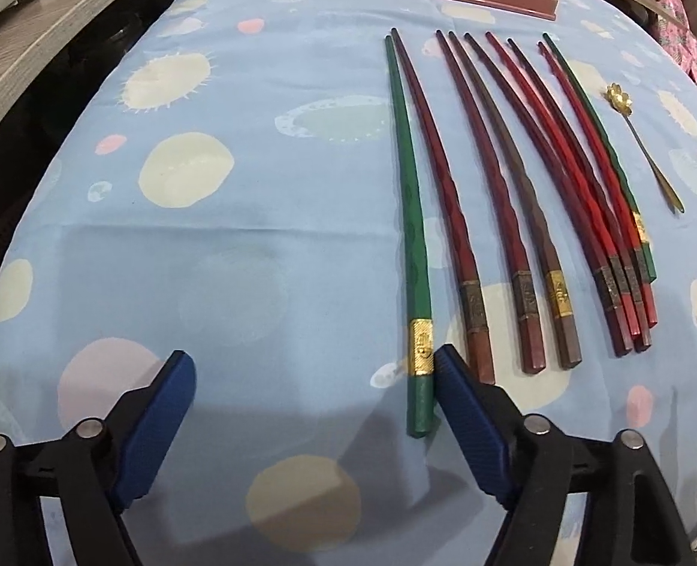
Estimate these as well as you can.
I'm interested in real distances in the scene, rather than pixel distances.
Query: Please determine how far apart the spot at pixel (342, 154) and the spot at pixel (489, 81) are. Roughly is fine.
Result: About 0.12 meters, straight-line.
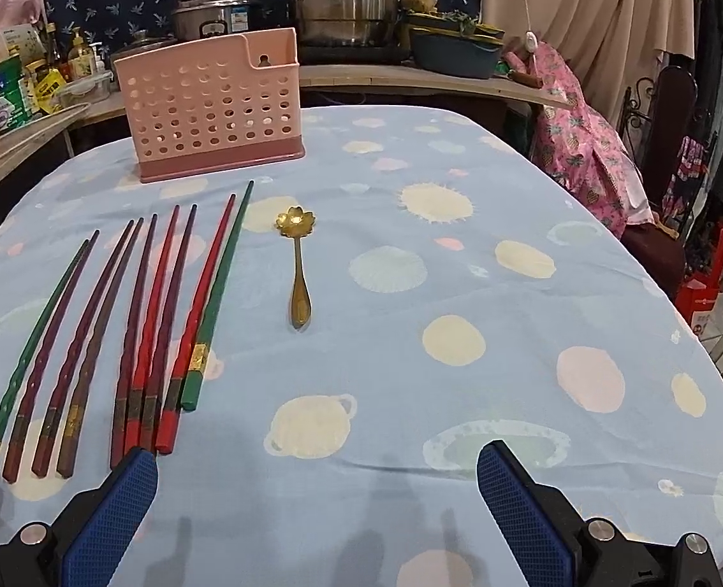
Query: Please determine how far apart the spot at pixel (266, 204) and the pink perforated utensil holder located at (215, 109) are. Roughly is fine.
Result: About 0.13 meters, straight-line.
